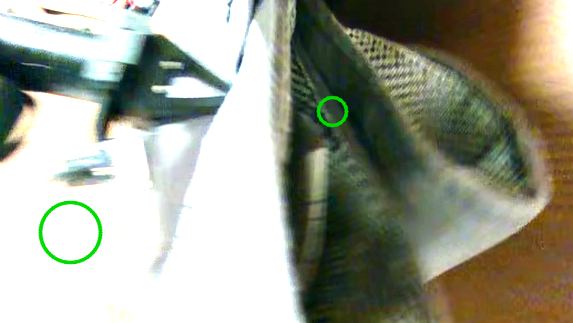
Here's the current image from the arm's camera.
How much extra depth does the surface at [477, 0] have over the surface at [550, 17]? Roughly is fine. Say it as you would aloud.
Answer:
Two centimetres.
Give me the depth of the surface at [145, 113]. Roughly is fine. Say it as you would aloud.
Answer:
Twenty-eight centimetres.
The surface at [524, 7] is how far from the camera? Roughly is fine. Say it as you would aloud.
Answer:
Twelve centimetres.
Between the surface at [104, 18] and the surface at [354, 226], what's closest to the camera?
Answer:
The surface at [354, 226].
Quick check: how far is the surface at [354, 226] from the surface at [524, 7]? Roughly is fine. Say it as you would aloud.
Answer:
Ten centimetres.
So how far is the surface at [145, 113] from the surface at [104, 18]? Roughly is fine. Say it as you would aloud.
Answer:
Nine centimetres.
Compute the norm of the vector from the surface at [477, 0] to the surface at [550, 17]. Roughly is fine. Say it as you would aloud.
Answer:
Three centimetres.
